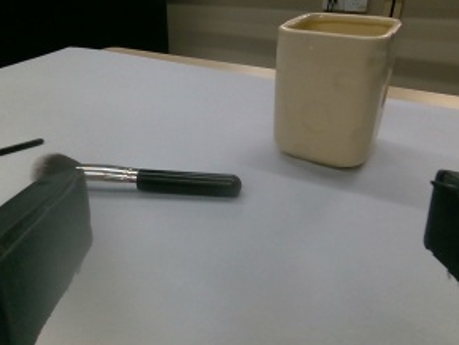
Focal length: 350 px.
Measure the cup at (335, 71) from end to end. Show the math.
Actual size ≈ 13.1 cm
Endpoints: (327, 164), (340, 15)
Apparent size = √((340 - 327)² + (164 - 15)²) = 150 px
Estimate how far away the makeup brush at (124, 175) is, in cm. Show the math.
Actual size ≈ 16.0 cm
Endpoints: (35, 165), (240, 188)
Apparent size = √((240 - 35)² + (188 - 165)²) = 206 px
Depth = focal length × actual size / apparent size = 350 × 16.0 / 206 = 27.2 cm
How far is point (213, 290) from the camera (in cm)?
19.3
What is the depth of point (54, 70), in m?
0.56
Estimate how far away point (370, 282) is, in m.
0.19
